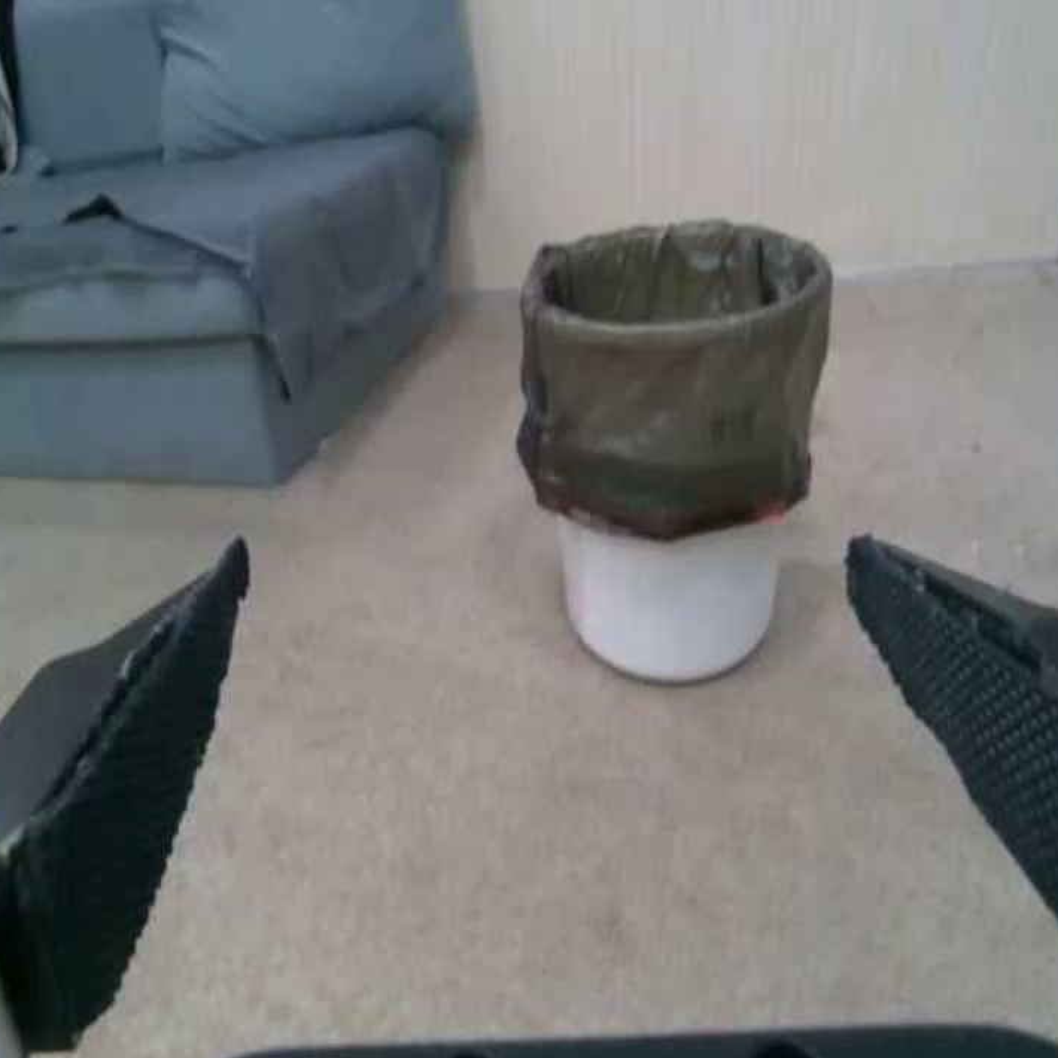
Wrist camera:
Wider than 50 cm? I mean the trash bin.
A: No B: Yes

A

